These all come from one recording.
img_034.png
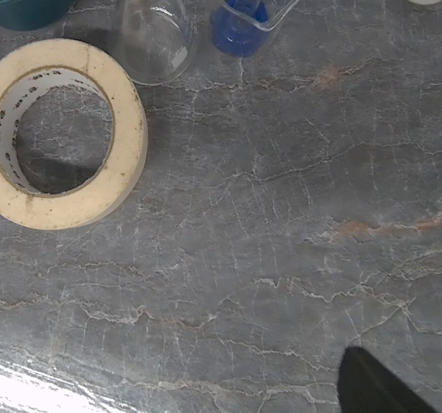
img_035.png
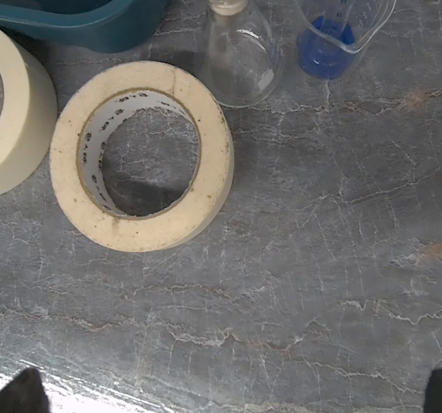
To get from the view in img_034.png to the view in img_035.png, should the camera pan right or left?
left
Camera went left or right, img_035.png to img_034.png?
right
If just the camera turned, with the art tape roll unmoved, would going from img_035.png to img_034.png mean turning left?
no
